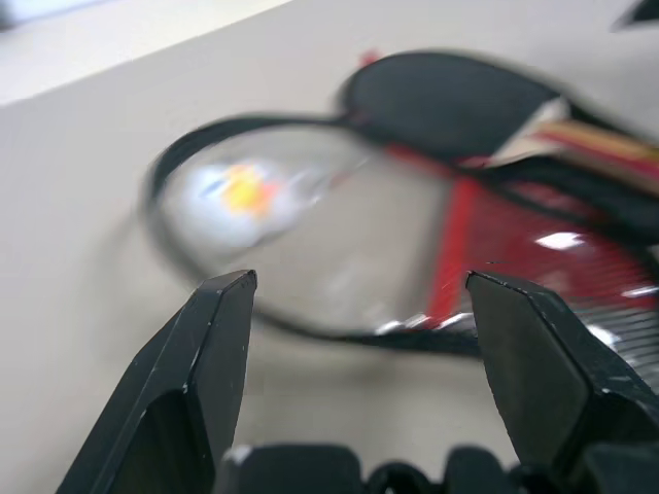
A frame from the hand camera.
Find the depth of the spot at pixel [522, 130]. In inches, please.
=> 11.2
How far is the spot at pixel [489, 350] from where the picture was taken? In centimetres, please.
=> 9.2
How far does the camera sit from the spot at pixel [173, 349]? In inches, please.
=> 2.6
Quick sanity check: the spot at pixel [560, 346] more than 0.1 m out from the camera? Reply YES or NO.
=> NO
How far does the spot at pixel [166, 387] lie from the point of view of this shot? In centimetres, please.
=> 6.0
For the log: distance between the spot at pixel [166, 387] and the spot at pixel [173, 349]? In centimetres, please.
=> 0.7
